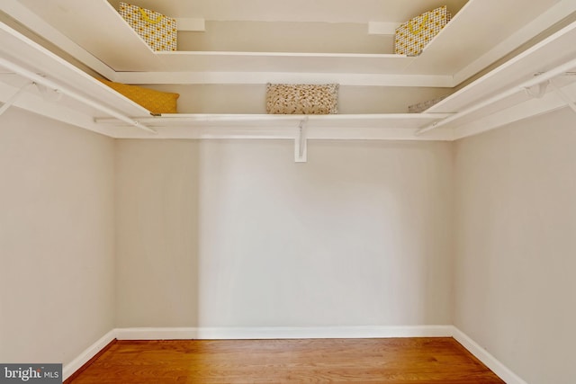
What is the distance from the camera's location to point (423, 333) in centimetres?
214

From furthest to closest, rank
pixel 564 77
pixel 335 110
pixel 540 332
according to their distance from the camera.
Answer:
pixel 335 110 → pixel 540 332 → pixel 564 77

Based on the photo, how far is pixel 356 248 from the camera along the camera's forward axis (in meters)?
2.16

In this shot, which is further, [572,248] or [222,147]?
[222,147]

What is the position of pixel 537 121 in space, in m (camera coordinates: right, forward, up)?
(1.20, 1.46, 0.34)

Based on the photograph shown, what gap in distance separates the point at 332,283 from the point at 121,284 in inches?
58.3

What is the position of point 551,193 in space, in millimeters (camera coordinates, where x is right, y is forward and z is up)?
(1208, 1386, -8)

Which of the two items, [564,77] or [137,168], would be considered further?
[137,168]

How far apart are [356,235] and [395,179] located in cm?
49

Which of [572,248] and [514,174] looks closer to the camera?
[572,248]

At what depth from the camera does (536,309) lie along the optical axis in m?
1.46

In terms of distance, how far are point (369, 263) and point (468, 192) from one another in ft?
2.67

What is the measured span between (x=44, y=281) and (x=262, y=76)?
1.72 meters

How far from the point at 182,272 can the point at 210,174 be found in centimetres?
72

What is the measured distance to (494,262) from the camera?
5.75ft

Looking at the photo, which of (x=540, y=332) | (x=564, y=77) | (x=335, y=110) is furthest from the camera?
(x=335, y=110)

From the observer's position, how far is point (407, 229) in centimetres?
216

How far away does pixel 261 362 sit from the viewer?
1.83 meters

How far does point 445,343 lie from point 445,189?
1063 millimetres

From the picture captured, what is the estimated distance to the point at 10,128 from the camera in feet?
4.24

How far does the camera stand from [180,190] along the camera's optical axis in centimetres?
211

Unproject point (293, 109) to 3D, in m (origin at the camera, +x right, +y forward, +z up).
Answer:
(0.04, 1.97, 0.54)

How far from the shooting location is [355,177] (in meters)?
2.15
